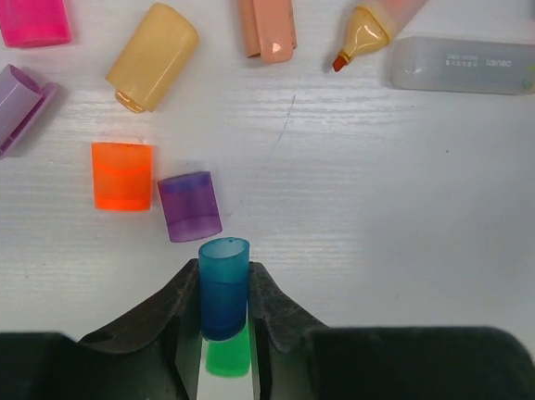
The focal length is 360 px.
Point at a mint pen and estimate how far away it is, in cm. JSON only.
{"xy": [428, 64], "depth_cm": 17.2}
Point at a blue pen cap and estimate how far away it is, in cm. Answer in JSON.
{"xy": [222, 256], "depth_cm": 12.8}
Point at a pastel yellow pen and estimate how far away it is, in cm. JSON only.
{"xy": [377, 20], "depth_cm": 16.0}
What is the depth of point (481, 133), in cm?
19.8
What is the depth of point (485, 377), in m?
0.031
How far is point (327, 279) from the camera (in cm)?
21.0
